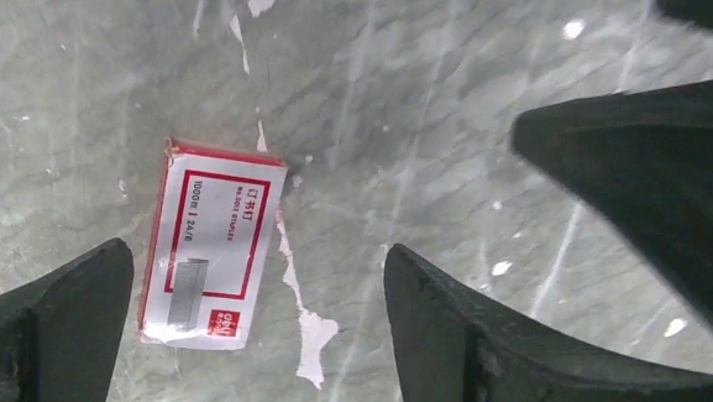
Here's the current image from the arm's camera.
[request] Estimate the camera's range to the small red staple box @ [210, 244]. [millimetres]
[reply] That's 173 millimetres.
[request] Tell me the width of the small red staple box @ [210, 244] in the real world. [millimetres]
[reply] Just about 37 millimetres.
